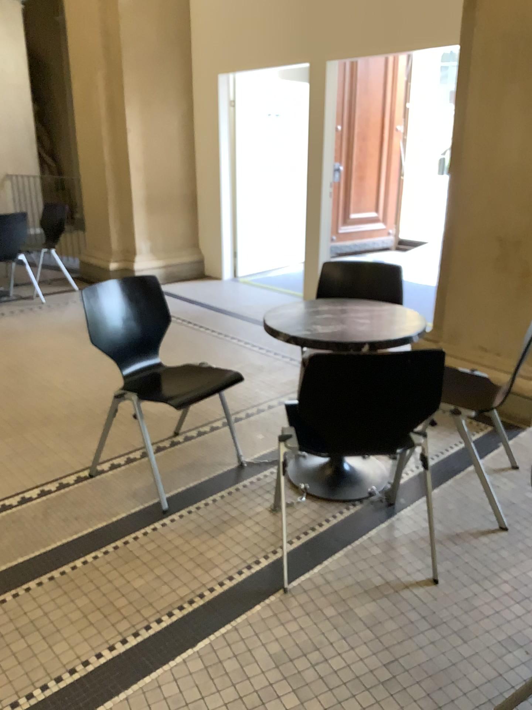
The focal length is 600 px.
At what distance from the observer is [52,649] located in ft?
5.60

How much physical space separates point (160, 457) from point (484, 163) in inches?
85.7

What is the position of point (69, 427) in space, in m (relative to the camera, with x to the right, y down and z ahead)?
(-1.01, 0.38, 3.05)

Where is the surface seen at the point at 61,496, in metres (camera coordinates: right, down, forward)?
(-0.85, 0.59, 2.44)

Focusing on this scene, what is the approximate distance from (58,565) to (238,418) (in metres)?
1.26

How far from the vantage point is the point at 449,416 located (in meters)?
3.02

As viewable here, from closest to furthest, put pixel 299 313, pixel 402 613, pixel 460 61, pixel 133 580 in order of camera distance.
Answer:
1. pixel 402 613
2. pixel 133 580
3. pixel 299 313
4. pixel 460 61

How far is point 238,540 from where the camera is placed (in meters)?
2.19

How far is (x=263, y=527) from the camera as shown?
226 centimetres

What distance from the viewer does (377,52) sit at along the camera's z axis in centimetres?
447

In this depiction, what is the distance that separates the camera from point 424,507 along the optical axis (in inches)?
91.4

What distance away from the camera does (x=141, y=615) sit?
5.99ft

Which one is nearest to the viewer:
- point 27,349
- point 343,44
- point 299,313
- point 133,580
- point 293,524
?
point 133,580

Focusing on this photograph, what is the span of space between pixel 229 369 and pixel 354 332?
1.71m

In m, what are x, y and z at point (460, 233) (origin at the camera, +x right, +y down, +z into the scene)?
(1.05, -0.65, 3.24)

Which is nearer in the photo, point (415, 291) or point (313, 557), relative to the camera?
point (313, 557)

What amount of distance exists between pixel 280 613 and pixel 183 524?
594mm

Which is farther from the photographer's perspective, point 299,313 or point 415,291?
point 415,291

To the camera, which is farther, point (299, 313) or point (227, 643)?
point (299, 313)

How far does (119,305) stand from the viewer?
2551mm

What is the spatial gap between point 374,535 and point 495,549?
1.41 ft

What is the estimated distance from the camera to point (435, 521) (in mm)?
2281

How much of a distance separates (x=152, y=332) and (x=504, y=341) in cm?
185
